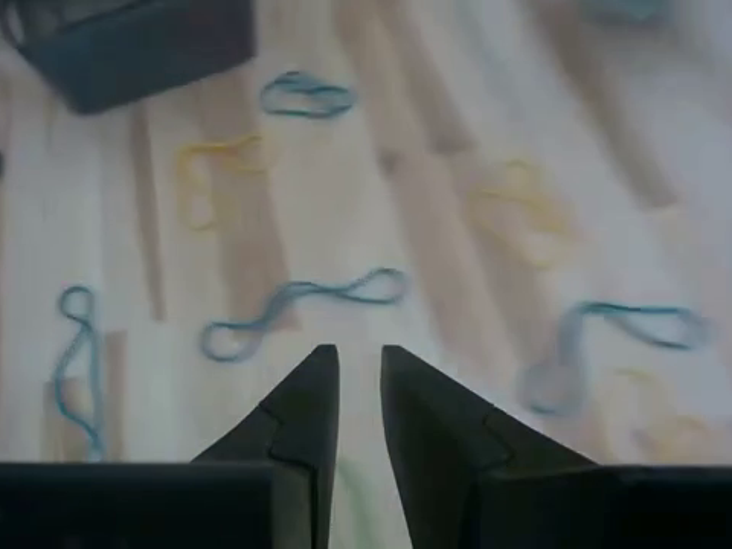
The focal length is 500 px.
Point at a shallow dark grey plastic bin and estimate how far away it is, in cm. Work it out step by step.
Position in the image: (116, 51)
Edges: (23, 56), (252, 56)
Size in the image = 252 - 23 = 229 px
Physical size ~ 17.8 cm
Depth = focal length * physical size / size in the image = 500 * 17.8 / 229 = 38.9 cm
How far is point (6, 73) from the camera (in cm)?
45.3
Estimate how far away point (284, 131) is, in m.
0.409
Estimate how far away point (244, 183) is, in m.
0.390
